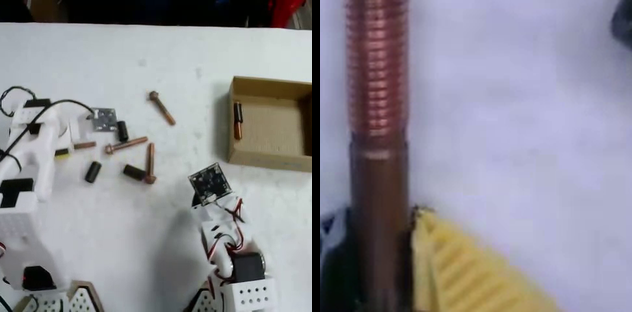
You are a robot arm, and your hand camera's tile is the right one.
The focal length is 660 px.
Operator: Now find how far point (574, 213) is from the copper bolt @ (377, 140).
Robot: Around 1.5 in, point to point.
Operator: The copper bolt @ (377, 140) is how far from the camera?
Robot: 4.0 in or so.
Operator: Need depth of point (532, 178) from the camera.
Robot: I'd estimate 4.5 in.
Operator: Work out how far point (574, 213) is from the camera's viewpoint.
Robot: I'd estimate 4.6 in.
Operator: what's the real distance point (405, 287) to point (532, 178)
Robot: 1.1 in or so.
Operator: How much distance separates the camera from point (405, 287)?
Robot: That's 4.5 in.
